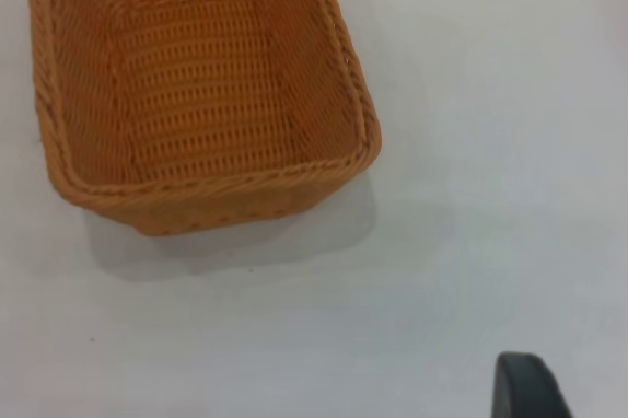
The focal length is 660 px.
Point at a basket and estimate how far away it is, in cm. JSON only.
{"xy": [205, 103], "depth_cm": 51.9}
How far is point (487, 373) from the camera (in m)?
0.434
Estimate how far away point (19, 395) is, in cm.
40.3
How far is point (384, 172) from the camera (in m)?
0.508
